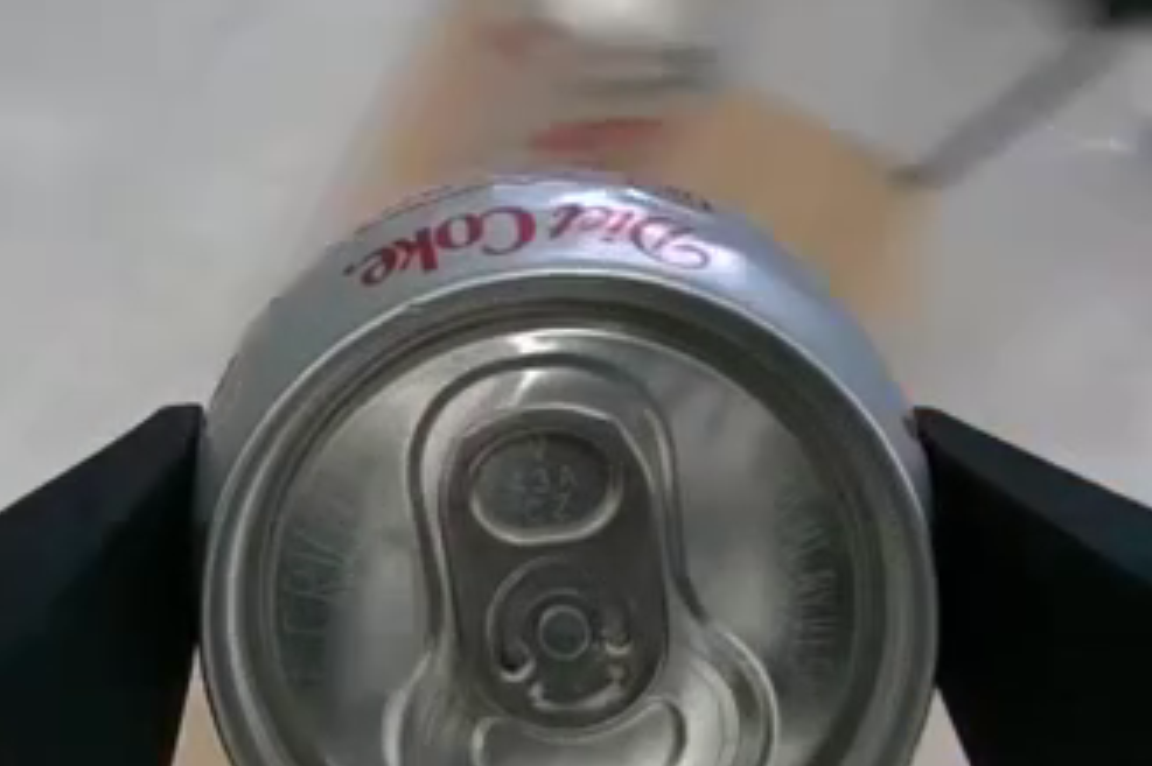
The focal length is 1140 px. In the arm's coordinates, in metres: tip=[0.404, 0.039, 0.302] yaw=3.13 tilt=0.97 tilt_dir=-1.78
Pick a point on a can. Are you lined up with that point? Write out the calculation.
Can: at (565, 477)
Where the gripper would land if lowered straight down: (552, 463)
Error right in the picture ≈ -0.006 m
Error up in the picture ≈ -0.010 m
Picture right, in the arm's axes = (cos(yaw), sin(yaw)) = (cos(3.13), sin(3.13)) = (-1.000, 0.012)
Picture up, in the arm's axes = (-sin(yaw), cos(yaw)) = (-0.012, -1.000)
Move = error right * picture right + error up * picture up = -0.006 * (-1.000, 0.012) + (-0.010) * (-0.012, -1.000) = (0.006, 0.010) m
Target = tip + move = (0.404, 0.039) + (0.006, 0.010) = (0.410, 0.049) m
Distance to move = sqrt(0.006^2 + 0.010^2) = 0.012 m
Lined up (within 0.02 m)? 0.012 < 0.02, so yes
